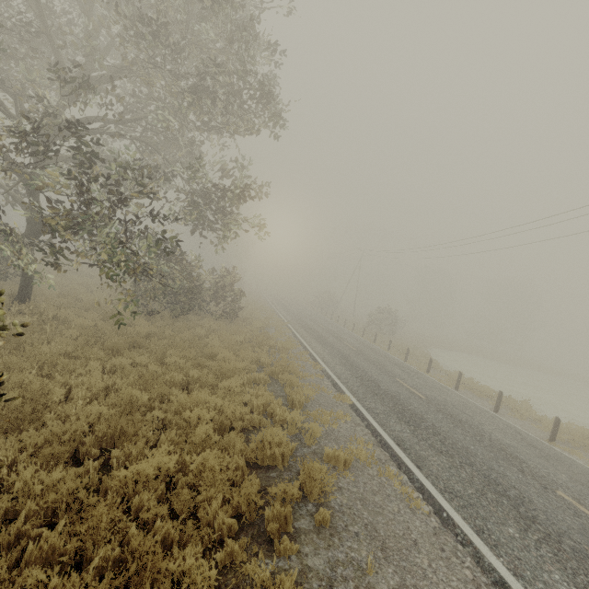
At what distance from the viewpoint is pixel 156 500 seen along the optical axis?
438cm

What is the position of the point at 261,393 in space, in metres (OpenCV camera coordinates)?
(-0.94, 2.85, 8.49)

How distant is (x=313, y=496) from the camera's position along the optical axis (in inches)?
197

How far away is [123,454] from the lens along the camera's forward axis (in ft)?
16.8

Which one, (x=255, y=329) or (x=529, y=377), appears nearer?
(x=255, y=329)

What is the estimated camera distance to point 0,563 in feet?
9.68

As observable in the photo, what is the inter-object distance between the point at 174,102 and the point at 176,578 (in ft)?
42.1

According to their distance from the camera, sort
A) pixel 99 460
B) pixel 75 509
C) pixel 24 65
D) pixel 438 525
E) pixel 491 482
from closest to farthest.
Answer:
pixel 75 509 < pixel 99 460 < pixel 438 525 < pixel 491 482 < pixel 24 65

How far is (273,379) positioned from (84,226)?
742cm

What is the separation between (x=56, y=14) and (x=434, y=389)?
72.2ft

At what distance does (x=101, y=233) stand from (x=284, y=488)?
6.77 meters

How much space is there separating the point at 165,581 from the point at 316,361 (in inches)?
457

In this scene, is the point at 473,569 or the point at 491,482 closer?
the point at 473,569

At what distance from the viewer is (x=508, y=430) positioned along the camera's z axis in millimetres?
10859

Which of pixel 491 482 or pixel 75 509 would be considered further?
pixel 491 482

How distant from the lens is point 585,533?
18.6ft

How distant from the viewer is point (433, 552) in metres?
4.64

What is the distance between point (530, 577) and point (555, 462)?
628 cm

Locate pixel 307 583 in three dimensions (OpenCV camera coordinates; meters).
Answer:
(0.17, 3.62, 3.70)

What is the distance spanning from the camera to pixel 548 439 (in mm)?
11281

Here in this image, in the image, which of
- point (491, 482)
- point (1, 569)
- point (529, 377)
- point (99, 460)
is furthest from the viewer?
point (529, 377)

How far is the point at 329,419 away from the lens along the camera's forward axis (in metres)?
8.17

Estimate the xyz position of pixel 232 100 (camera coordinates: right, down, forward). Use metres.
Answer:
(-2.01, -6.27, 9.53)
